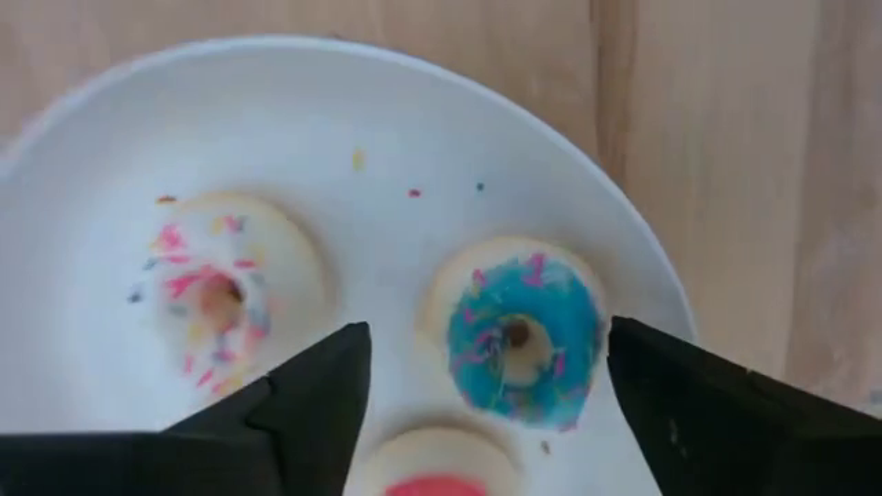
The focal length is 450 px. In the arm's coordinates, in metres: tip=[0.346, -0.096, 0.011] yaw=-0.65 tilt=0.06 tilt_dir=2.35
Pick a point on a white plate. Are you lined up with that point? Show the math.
White plate: at (245, 115)
Where the gripper would land: (486, 330)
Offset right in the picture ≈ -0.057 m
Offset up in the picture ≈ 0.051 m
Picture right, in the arm's axes = (cos(yaw), sin(yaw)) = (cos(-0.65), sin(-0.65)) = (0.796, -0.605)
Picture up, in the arm's axes = (-sin(yaw), cos(yaw)) = (0.605, 0.796)
Move = offset right × picture right + offset up × picture up = -0.057 × (0.796, -0.605) + 0.051 × (0.605, 0.796) = (-0.015, 0.075) m
Goal = tip + move = (0.346, -0.096) + (-0.015, 0.075) = (0.331, -0.021) m
Length of the move = √((-0.015)² + 0.075²) = 0.076 m
Lined up (within 0.02 m)? 0.076 ≥ 0.02, so no
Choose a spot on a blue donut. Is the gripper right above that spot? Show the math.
Blue donut: at (531, 290)
Where the gripper would land: (486, 330)
Offset right in the picture ≈ 0.011 m
Offset up in the picture ≈ 0.011 m
Picture right, in the arm's axes = (cos(yaw), sin(yaw)) = (cos(-0.65), sin(-0.65)) = (0.796, -0.605)
Picture up, in the arm's axes = (-sin(yaw), cos(yaw)) = (0.605, 0.796)
Move = offset right × picture right + offset up × picture up = 0.011 × (0.796, -0.605) + 0.011 × (0.605, 0.796) = (0.015, 0.002) m
Goal = tip + move = (0.346, -0.096) + (0.015, 0.002) = (0.361, -0.094) m
Length of the move = √(0.015² + 0.002²) = 0.015 m
Lined up (within 0.02 m)? 0.015 < 0.02, so yes
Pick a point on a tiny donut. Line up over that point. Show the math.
Tiny donut: at (513, 317)
Where the gripper would land: (486, 330)
Offset right in the picture ≈ 0.006 m
Offset up in the picture ≈ 0.003 m
Picture right, in the arm's axes = (cos(yaw), sin(yaw)) = (cos(-0.65), sin(-0.65)) = (0.796, -0.605)
Picture up, in the arm's axes = (-sin(yaw), cos(yaw)) = (0.605, 0.796)
Move = offset right × picture right + offset up × picture up = 0.006 × (0.796, -0.605) + 0.003 × (0.605, 0.796) = (0.007, -0.001) m
Goal = tip + move = (0.346, -0.096) + (0.007, -0.001) = (0.353, -0.097) m
Length of the move = √(0.007² + (-0.001)²) = 0.007 m
Lined up already (within 0.02 m)? 0.007 < 0.02, so yes
